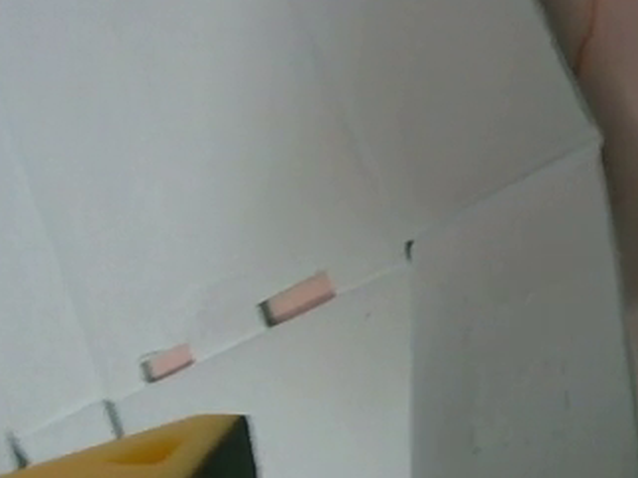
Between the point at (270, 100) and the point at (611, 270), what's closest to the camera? The point at (611, 270).
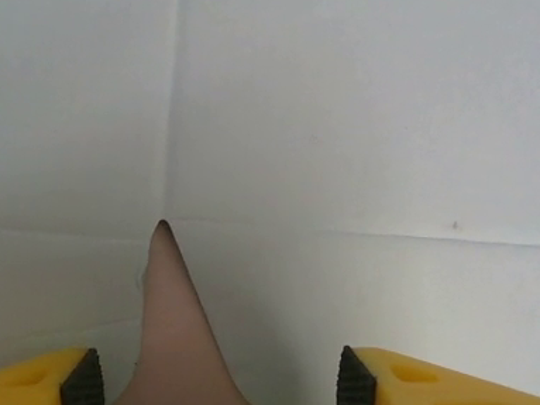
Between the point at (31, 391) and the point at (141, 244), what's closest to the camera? The point at (31, 391).
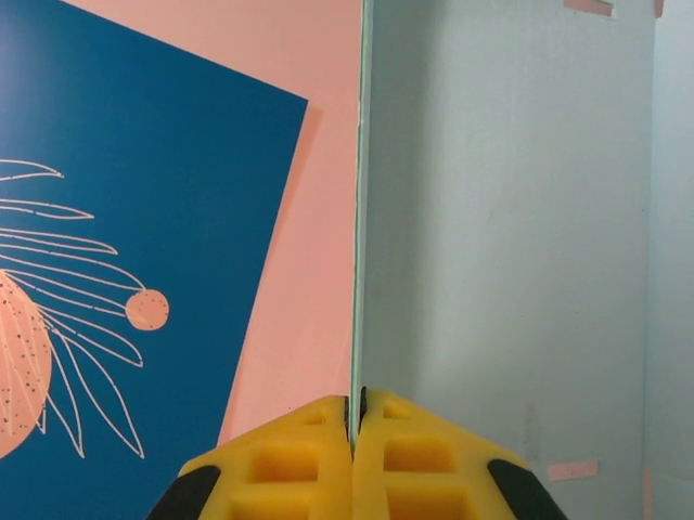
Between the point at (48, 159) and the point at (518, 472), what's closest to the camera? The point at (518, 472).
